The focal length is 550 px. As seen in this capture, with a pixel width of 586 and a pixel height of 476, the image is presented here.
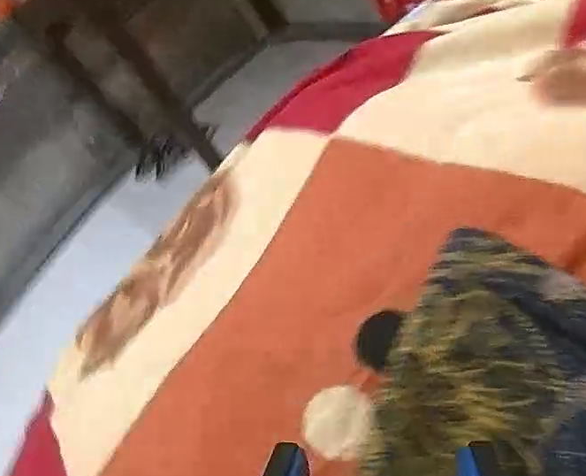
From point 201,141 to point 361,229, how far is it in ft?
4.051

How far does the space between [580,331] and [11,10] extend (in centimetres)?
203.1

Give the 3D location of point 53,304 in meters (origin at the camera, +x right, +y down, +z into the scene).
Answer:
(-0.893, 0.215, 1.867)

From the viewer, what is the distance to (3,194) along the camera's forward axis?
1.975 metres

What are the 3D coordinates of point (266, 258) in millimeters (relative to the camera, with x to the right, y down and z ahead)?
(-15, 11, 300)

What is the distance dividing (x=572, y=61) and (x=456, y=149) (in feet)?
0.290

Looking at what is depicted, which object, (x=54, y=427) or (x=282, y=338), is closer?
(x=282, y=338)

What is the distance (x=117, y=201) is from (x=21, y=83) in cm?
63.2

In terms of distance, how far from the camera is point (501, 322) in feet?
0.579

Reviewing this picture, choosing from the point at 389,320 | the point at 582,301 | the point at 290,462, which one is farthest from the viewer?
the point at 389,320

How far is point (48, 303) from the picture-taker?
190.5 centimetres

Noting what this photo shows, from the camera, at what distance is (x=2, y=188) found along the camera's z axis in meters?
1.967

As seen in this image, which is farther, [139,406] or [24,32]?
[24,32]

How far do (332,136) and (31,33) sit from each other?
190.3 cm

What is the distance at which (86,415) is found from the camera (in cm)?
32.2

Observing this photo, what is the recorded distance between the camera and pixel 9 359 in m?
1.838

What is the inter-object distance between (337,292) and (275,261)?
0.051 meters

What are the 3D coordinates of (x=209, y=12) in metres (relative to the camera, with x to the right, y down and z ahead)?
(-0.403, -1.013, 2.290)

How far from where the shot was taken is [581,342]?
0.515 ft

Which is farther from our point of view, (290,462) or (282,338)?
(282,338)

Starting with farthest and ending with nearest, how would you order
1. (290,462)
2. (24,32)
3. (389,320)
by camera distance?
1. (24,32)
2. (389,320)
3. (290,462)

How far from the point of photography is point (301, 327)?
0.836ft

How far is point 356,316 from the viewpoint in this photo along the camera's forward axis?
0.240m
